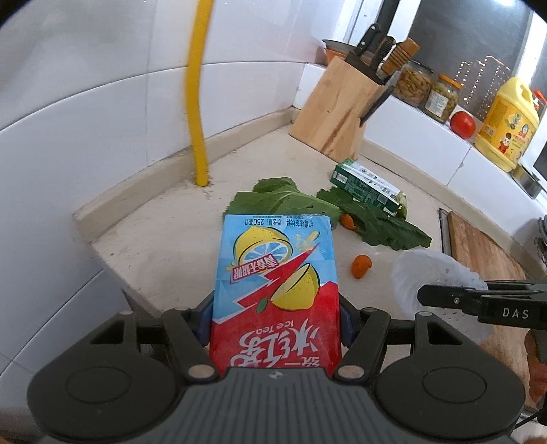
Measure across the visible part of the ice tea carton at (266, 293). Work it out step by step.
Actual size ≈ 5.9 cm
Opposite edges: (214, 293), (338, 294)
Apparent size = √((338 − 214)² + (294 − 293)²) = 124 px
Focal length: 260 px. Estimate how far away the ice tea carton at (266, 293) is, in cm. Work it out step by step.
Distance = focal length × actual size ÷ apparent size = 260 × 5.9 ÷ 124 = 12.4 cm
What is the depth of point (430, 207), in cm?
50.7
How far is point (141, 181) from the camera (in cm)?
28.9
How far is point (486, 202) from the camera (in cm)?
48.4
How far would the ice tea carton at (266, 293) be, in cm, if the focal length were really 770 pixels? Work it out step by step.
Distance = focal length × actual size ÷ apparent size = 770 × 5.9 ÷ 124 = 36.6 cm
